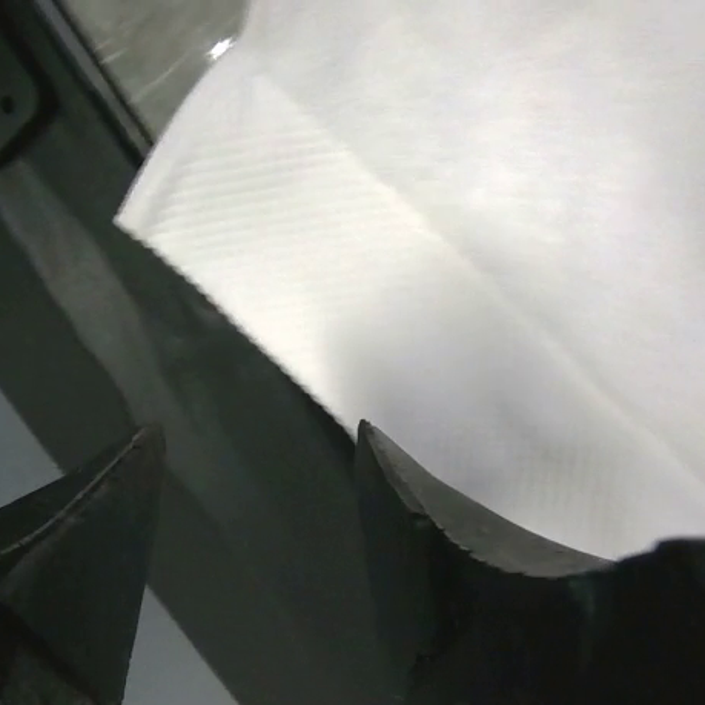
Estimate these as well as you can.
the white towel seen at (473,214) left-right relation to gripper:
right
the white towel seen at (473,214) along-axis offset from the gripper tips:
8.3 centimetres
